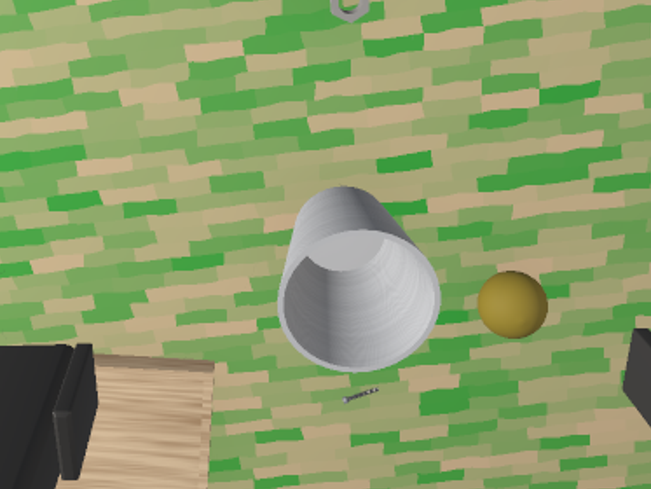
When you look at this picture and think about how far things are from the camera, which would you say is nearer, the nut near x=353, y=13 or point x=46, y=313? The nut near x=353, y=13.
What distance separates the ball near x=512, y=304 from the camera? 47 cm.
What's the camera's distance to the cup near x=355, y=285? 47 cm.
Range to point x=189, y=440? 53 cm.
